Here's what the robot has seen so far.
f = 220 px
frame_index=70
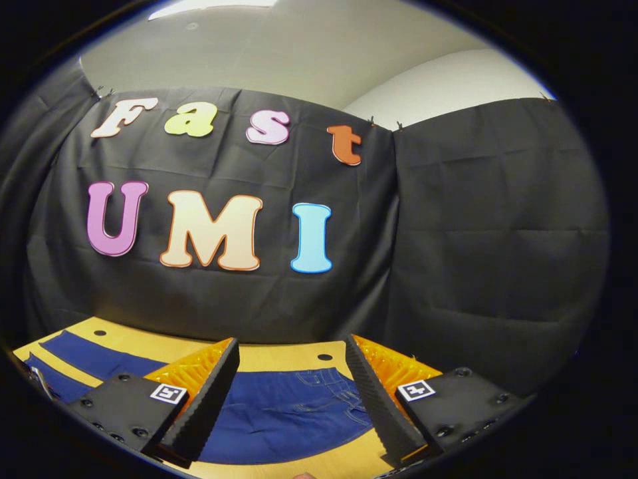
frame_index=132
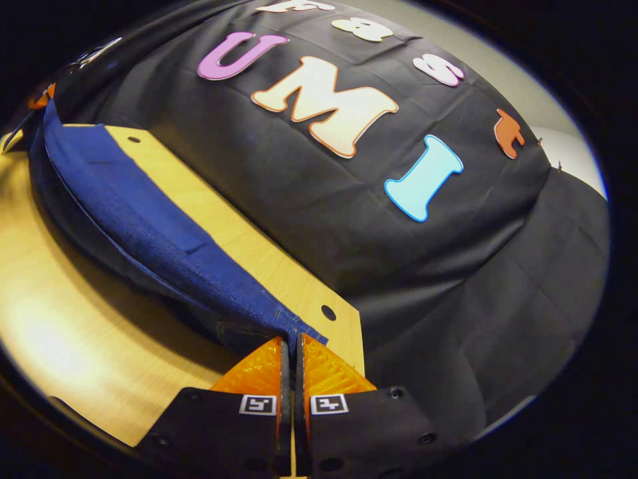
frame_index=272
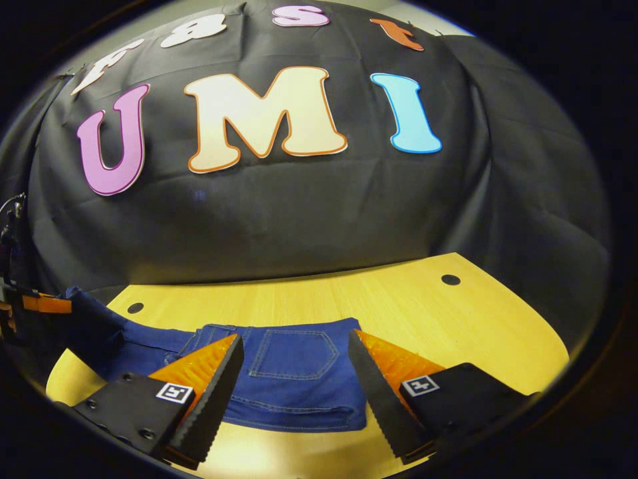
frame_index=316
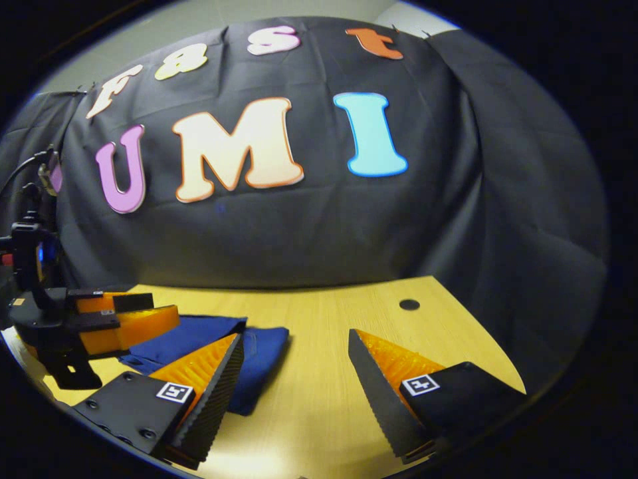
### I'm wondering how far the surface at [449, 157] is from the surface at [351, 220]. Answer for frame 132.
38.6 cm.

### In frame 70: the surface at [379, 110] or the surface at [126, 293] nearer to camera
The surface at [126, 293].

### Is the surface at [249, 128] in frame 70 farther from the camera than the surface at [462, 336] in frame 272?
Yes.

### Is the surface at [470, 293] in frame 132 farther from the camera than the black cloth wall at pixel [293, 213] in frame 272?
Yes.

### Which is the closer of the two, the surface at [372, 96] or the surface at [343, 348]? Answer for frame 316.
The surface at [343, 348].

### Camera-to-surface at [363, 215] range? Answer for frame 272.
53.2 cm.

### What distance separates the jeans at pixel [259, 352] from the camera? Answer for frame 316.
33.5 cm.

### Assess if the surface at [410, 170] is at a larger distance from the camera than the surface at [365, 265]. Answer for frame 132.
No.

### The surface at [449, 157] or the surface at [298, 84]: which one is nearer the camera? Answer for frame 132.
The surface at [298, 84].

